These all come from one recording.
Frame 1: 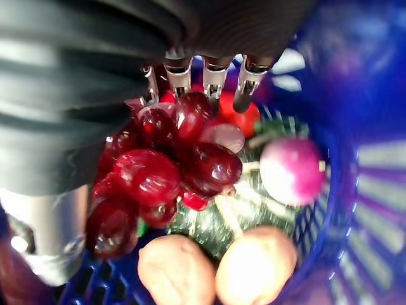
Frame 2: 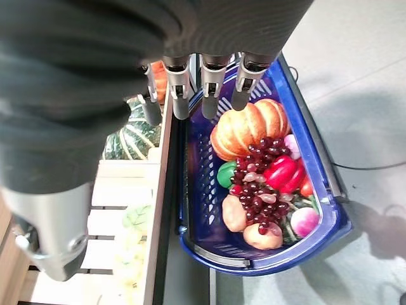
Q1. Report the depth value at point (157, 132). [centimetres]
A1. 49.2 centimeters

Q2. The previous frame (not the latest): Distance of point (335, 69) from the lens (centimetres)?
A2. 10.6 centimeters

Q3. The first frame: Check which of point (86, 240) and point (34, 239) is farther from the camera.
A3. point (86, 240)

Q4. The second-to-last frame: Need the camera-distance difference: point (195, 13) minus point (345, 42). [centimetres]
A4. -3.5 centimeters

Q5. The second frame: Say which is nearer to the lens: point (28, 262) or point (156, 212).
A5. point (156, 212)

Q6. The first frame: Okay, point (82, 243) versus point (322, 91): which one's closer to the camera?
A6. point (82, 243)

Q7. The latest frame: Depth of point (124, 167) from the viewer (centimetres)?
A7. 44.7 centimeters

